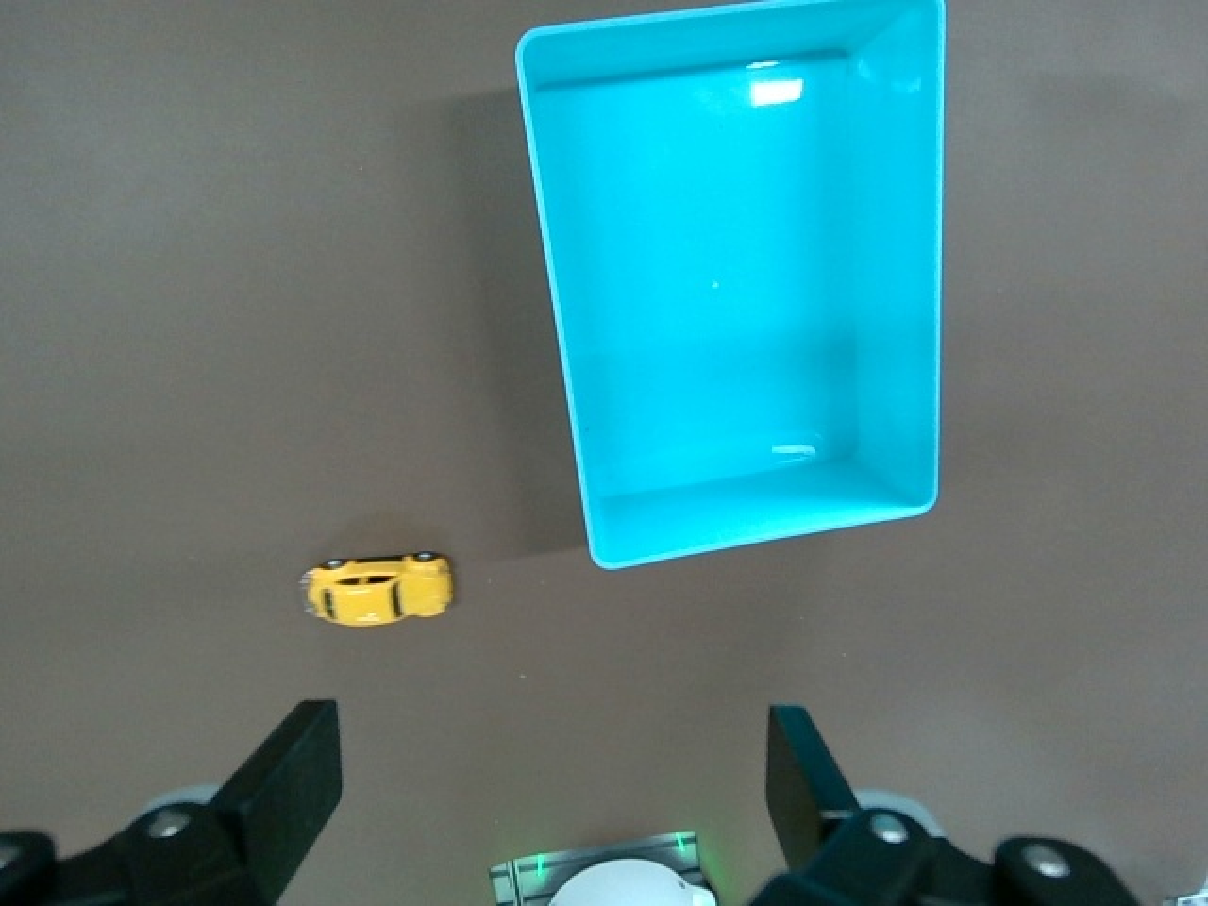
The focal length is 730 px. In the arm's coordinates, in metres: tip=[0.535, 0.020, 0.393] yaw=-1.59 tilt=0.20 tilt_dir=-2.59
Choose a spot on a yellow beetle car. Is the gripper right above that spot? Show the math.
Yellow beetle car: at (374, 589)
Spot straight below the gripper: (530, 389)
Offset right in the image ≈ -0.120 m
Offset up in the image ≈ -0.137 m
Image right, in the arm's axes = (cos(yaw), sin(yaw)) = (cos(-1.59), sin(-1.59)) = (-0.019, -1.000)
Image up, in the arm's axes = (-sin(yaw), cos(yaw)) = (1.000, -0.019)
Move = offset right × image right + offset up × image up = -0.120 × (-0.019, -1.000) + (-0.137) × (1.000, -0.019) = (-0.135, 0.123) m
Goal = tip + move = (0.535, 0.020) + (-0.135, 0.123) = (0.400, 0.143) m
Length of the move = √((-0.135)² + 0.123²) = 0.183 m
Lined up (within 0.02 m)? 0.183 ≥ 0.02, so no
